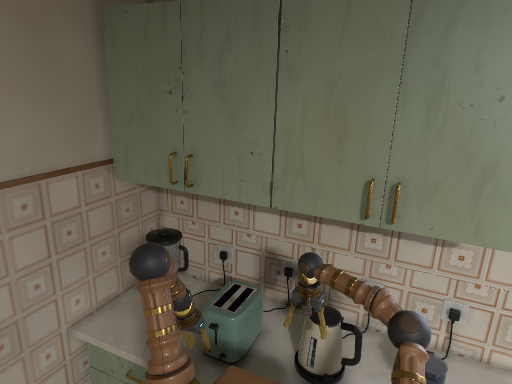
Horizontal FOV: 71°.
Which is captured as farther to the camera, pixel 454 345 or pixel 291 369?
pixel 454 345

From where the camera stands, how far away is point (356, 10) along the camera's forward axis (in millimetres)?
955

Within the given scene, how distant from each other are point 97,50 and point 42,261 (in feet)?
2.66

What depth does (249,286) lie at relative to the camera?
4.755ft

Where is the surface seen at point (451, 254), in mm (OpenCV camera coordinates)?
(706, 226, 1305)

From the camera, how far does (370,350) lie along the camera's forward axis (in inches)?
54.88

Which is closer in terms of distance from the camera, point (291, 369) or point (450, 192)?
point (450, 192)

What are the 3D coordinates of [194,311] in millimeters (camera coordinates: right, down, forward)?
(-192, 373, 1129)

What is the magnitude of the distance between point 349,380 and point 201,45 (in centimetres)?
123.5

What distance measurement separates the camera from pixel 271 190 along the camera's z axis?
1.20 m

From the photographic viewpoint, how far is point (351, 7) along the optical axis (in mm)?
959

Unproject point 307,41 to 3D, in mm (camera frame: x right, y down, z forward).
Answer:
(147, -428, 1028)

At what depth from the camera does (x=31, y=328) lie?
4.273 feet

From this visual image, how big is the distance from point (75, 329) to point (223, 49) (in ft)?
4.00

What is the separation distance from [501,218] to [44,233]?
1.44m

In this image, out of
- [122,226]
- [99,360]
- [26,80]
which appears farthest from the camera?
[122,226]

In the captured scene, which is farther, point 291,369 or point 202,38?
point 291,369

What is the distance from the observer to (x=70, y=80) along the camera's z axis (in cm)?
129.8

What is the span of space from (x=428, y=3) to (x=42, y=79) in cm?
118.1

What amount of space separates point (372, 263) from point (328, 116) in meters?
0.68

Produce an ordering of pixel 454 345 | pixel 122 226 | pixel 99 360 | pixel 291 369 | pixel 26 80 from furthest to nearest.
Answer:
pixel 122 226 > pixel 99 360 > pixel 454 345 > pixel 291 369 > pixel 26 80

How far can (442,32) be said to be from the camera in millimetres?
887

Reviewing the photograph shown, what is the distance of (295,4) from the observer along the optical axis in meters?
1.02
